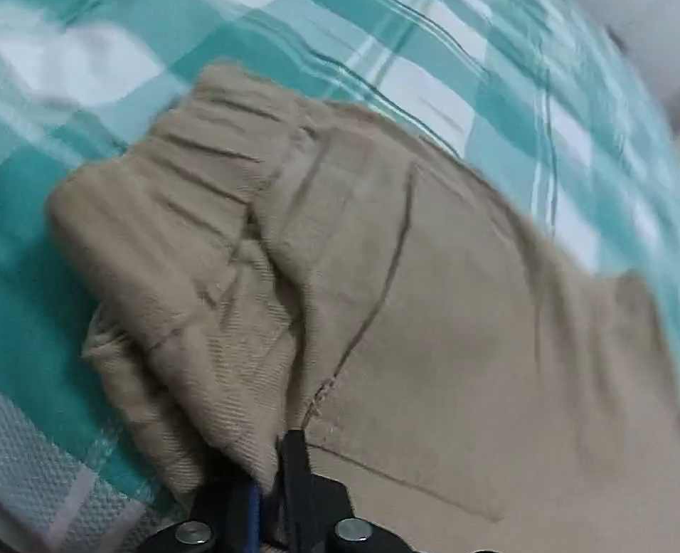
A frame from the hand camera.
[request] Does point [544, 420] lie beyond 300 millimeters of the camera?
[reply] No.
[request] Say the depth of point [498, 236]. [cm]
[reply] About 21.1 centimeters.
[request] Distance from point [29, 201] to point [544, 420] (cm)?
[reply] About 23.1 centimeters.
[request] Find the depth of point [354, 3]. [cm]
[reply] About 31.8 centimeters.
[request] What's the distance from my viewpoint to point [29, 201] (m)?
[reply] About 0.099 meters.
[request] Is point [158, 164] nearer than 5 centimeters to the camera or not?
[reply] No.
